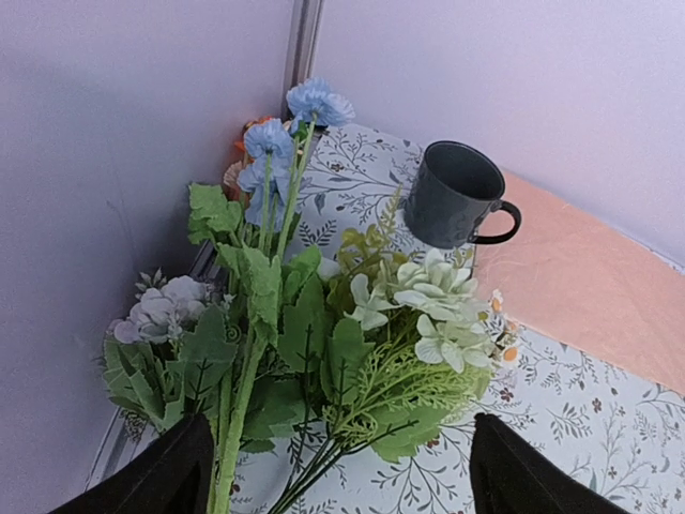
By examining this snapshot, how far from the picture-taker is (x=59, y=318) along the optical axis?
0.578ft

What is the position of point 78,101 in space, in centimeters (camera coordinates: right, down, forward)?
(-13.4, -7.7, 14.3)

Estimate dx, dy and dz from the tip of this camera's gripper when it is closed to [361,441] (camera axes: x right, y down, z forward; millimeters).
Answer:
(15, 83, 143)

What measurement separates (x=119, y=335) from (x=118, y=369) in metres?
0.027

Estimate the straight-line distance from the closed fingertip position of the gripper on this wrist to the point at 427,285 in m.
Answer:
0.124

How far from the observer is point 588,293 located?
0.396 meters

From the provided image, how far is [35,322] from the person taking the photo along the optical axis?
0.508ft

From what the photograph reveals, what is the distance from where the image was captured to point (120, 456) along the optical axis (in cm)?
23.1

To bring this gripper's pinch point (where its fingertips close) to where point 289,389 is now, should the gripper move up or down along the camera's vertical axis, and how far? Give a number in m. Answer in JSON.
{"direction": "down", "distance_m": 0.043}

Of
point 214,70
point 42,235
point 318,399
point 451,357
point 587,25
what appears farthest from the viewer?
point 587,25

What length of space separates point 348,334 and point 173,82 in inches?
8.43

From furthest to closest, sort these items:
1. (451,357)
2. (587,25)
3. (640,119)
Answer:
(640,119)
(587,25)
(451,357)

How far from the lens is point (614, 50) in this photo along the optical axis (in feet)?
1.060

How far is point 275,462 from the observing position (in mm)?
238

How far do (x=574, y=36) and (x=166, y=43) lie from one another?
1.468 ft

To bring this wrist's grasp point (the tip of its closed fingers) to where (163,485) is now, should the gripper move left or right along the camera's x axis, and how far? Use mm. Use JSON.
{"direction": "left", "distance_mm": 40}

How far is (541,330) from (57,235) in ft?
1.415

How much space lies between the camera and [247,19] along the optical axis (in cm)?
28.7

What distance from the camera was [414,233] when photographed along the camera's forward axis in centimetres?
38.9

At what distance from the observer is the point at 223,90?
303 millimetres

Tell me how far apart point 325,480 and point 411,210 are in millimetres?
267

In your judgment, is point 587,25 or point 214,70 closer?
point 214,70

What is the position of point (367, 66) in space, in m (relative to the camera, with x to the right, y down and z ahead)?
(0.038, -0.250, 0.450)

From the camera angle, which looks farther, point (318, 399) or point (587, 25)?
point (587, 25)

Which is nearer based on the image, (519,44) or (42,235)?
(42,235)

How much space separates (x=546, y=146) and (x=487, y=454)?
50.6 cm

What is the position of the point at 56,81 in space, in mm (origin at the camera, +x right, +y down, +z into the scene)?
(-133, -80, 123)
